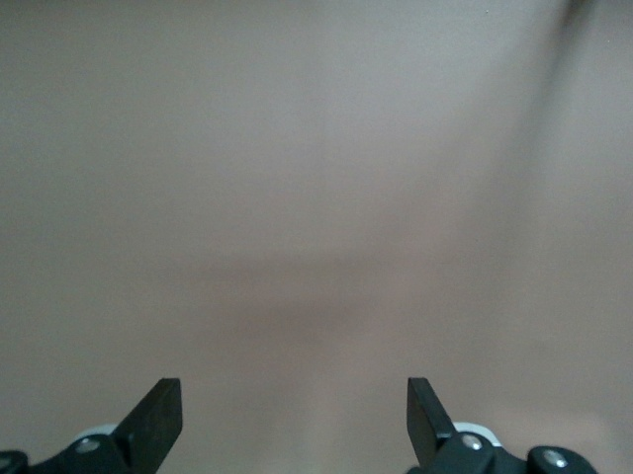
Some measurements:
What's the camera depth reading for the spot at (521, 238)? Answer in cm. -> 64.4 cm
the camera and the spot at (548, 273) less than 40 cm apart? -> No
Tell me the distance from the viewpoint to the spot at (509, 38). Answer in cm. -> 58.7 cm
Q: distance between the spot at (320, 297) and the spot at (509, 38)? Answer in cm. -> 50.7 cm
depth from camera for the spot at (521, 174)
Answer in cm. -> 62.5 cm
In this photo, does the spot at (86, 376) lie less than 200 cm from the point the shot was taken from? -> Yes
